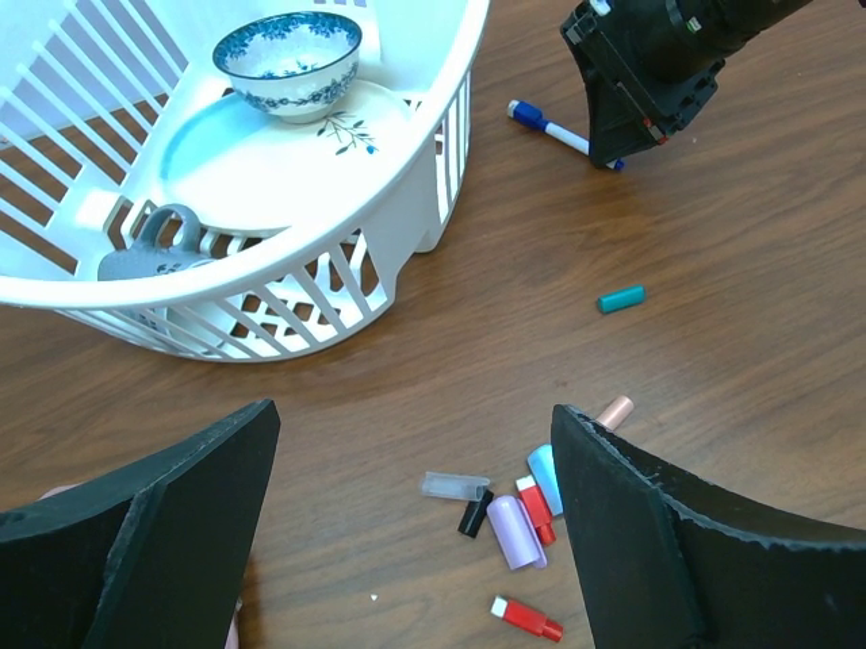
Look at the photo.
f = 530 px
Right or left: which direction should I push the plate located at (257, 175) to close its gap with the photo's centre line?
Right.
Which of the gripper's sides, left or right, faces the stubby light-blue plastic cap located at (539, 460) from the wrist camera's view?
Right.
